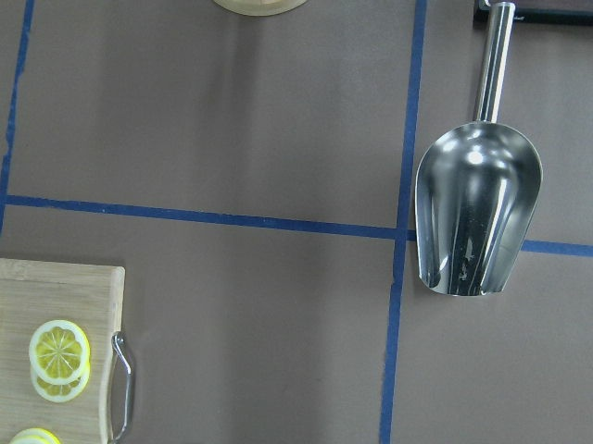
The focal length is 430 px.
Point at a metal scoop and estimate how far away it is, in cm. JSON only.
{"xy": [478, 179], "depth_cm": 34.9}
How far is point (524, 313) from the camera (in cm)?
37.3
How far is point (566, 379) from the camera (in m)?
0.366
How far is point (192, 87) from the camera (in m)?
0.422
